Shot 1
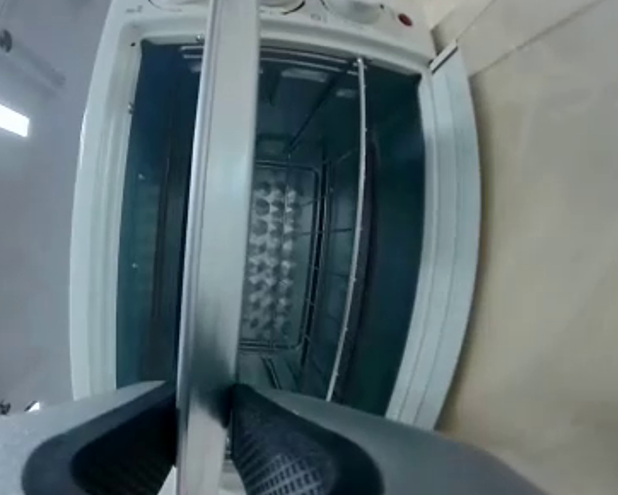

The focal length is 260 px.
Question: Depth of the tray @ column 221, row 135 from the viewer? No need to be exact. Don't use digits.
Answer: eight centimetres

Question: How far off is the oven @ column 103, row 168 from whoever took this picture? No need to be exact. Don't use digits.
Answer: twelve centimetres

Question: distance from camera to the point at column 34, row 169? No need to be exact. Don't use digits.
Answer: one hundred ninety-three centimetres

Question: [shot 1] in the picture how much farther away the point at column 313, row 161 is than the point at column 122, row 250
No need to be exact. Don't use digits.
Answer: twenty-five centimetres

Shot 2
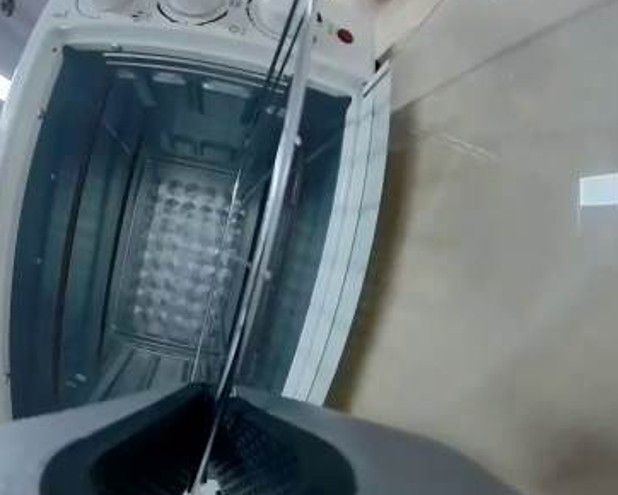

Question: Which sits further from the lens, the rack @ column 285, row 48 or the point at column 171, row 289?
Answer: the point at column 171, row 289

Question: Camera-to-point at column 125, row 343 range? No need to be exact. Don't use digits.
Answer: thirty-two centimetres

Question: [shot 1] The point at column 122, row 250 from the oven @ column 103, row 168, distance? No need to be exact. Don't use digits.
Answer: six centimetres

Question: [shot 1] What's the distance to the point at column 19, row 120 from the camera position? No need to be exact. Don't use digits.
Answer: one hundred twenty-five centimetres

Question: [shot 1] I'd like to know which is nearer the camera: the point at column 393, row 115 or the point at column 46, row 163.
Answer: the point at column 393, row 115

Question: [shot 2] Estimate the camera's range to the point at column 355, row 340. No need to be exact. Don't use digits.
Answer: eighteen centimetres

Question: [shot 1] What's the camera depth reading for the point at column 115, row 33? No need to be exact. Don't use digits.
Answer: twelve centimetres

